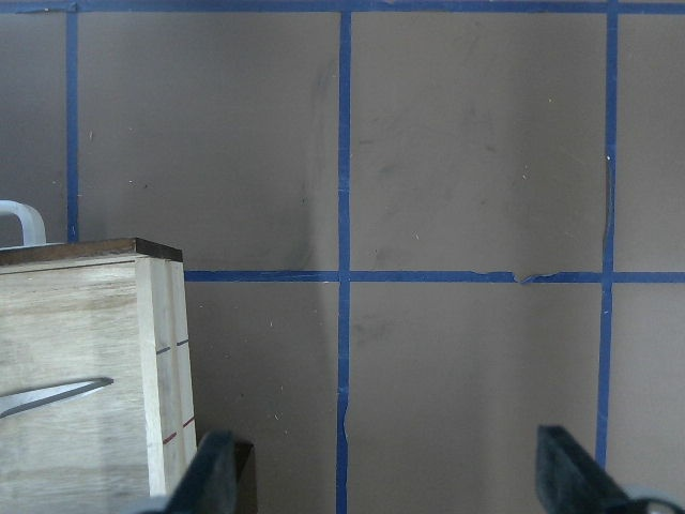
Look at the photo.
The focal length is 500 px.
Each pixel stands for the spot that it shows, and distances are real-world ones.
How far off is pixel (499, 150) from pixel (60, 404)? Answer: Straight line: 0.395 m.
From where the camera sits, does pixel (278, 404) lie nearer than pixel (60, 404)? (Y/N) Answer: N
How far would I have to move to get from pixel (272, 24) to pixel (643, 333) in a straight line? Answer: Looks like 0.431 m.
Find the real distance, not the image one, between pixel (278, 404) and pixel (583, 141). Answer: Close to 0.360 m.
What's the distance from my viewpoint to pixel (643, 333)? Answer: Roughly 0.448 m from the viewpoint.
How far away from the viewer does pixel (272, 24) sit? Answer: Around 0.433 m.
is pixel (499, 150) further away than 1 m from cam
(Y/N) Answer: N
